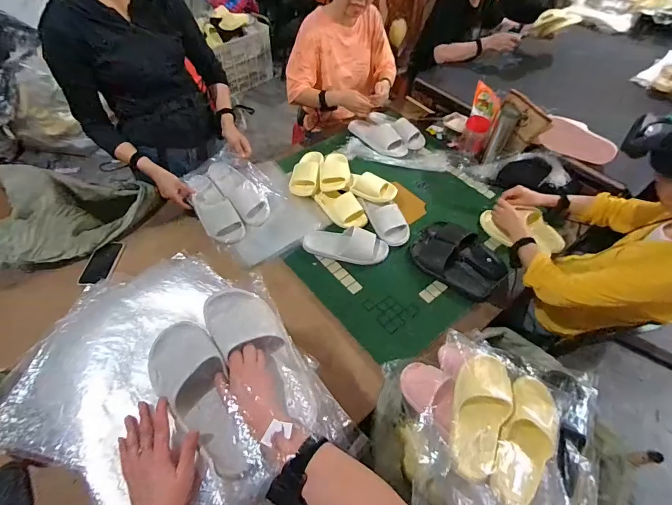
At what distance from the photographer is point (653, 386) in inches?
63.71

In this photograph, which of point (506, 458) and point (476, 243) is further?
point (476, 243)

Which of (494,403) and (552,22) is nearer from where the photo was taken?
(494,403)

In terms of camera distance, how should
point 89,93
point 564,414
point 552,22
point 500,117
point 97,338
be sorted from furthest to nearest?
1. point 552,22
2. point 500,117
3. point 89,93
4. point 564,414
5. point 97,338

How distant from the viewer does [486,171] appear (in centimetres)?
139.6

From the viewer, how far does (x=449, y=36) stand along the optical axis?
6.421 ft

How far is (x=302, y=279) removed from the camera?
1.071 metres

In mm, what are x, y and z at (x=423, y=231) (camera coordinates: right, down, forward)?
(299, -73, 1206)

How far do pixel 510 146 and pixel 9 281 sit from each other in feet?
5.726

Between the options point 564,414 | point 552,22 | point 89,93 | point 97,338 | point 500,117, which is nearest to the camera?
point 97,338

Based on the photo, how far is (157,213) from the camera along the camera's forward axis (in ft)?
3.942

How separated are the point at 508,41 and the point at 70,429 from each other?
7.380 ft

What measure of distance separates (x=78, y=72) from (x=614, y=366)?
7.826ft

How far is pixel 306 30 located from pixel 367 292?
3.487 feet

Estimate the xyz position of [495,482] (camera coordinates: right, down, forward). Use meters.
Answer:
(0.291, 0.418, 0.646)

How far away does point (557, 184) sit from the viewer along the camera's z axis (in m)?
1.283

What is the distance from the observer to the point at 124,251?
3.603 ft

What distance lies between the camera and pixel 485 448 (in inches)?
26.93

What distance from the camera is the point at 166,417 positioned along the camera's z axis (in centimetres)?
53.6

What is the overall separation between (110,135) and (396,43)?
1.996 m

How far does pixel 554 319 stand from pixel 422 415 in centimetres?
63.4

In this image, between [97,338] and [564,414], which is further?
[564,414]

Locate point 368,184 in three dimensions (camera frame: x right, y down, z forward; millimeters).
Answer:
(114, -239, 1246)
